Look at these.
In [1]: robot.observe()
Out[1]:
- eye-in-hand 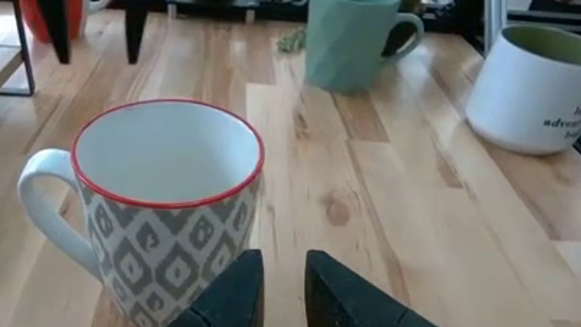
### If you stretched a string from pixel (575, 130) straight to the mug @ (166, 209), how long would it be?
16 inches

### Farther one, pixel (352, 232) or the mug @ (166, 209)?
pixel (352, 232)

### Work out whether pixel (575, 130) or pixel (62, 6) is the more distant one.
pixel (575, 130)

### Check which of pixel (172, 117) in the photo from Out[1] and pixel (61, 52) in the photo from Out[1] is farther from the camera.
pixel (172, 117) in the photo from Out[1]

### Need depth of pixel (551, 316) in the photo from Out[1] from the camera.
12 inches

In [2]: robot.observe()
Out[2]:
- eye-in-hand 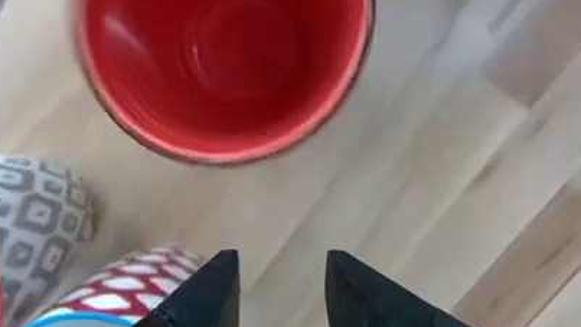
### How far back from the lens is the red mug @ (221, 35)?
9 inches

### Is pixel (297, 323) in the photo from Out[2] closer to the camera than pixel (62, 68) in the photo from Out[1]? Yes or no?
yes

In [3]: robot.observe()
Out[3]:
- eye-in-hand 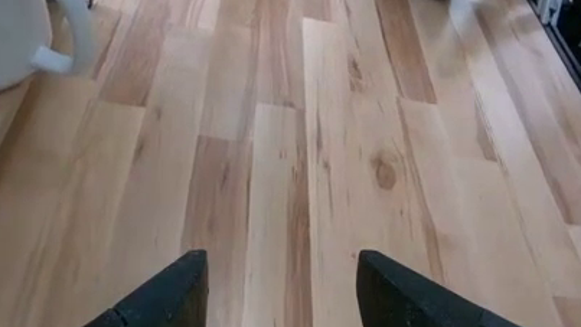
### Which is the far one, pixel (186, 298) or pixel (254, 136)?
pixel (254, 136)

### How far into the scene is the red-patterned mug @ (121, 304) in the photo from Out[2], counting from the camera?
6 inches

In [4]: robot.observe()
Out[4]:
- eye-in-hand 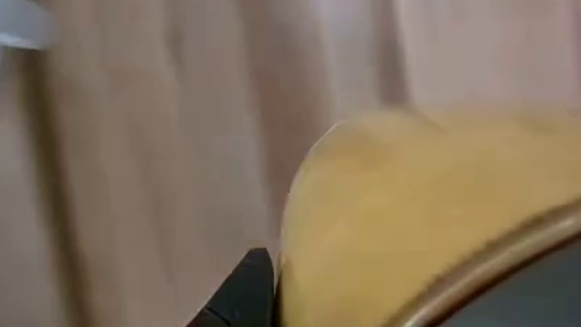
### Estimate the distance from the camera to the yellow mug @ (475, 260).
2 inches

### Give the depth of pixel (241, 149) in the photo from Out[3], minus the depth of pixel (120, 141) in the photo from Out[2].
5 inches

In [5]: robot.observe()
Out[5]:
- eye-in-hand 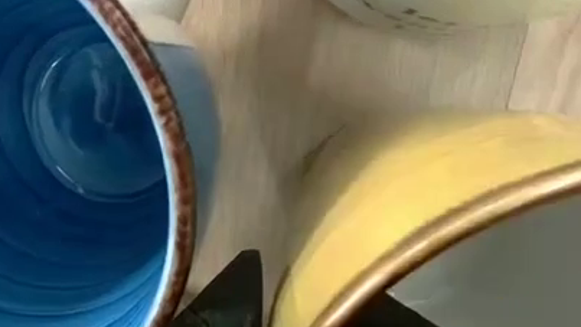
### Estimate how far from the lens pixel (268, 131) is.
6 inches

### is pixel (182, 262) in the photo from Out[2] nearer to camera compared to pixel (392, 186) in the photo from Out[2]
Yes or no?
yes

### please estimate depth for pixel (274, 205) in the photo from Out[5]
7 inches

